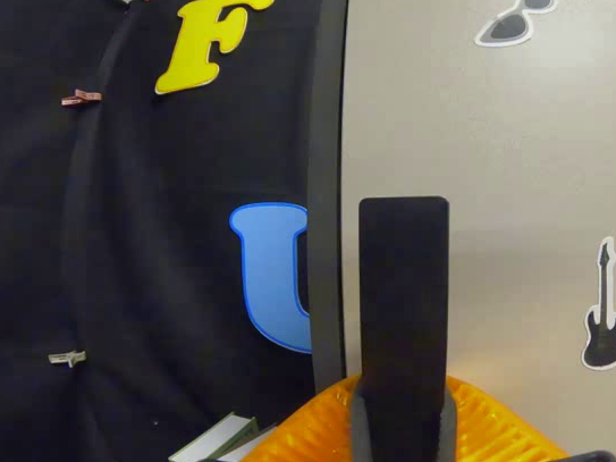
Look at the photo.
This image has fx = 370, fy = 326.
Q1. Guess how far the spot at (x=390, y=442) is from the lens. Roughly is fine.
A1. 11 cm

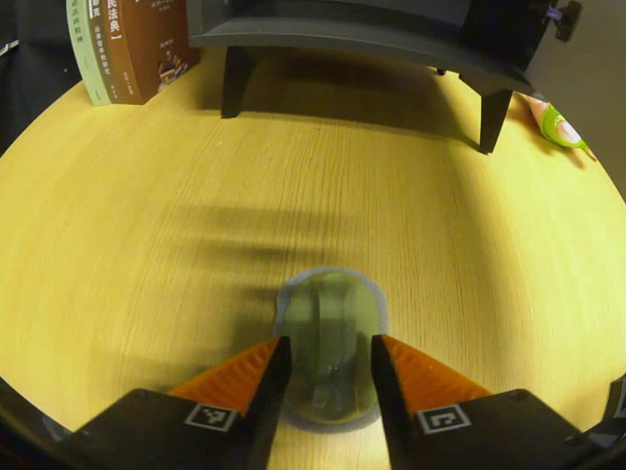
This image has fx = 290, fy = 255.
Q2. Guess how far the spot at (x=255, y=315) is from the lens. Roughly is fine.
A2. 20 cm

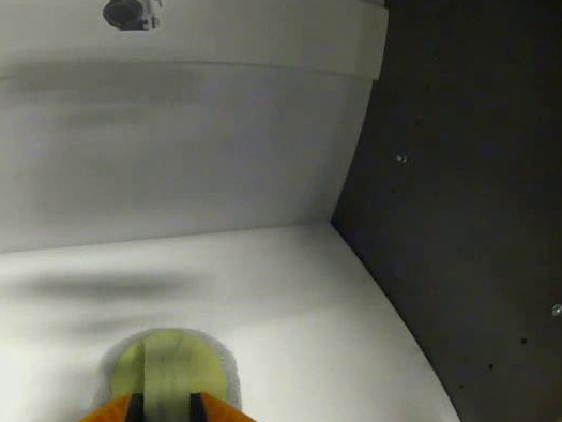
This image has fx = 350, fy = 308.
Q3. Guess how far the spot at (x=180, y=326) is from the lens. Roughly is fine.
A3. 22 cm

